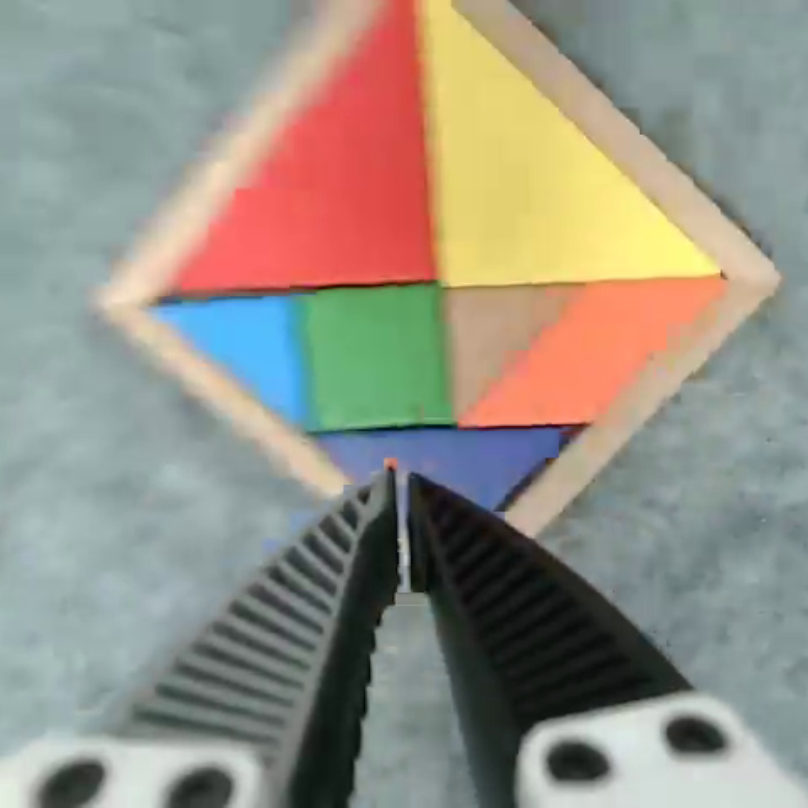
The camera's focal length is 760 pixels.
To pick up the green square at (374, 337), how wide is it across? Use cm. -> It's about 3.3 cm across.
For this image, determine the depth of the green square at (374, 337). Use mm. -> Looks like 182 mm.
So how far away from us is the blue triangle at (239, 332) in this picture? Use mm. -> Approximately 183 mm.
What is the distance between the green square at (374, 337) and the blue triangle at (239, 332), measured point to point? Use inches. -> I get 1.3 in.
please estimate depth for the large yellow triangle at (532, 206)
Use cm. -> Depth: 17.7 cm.
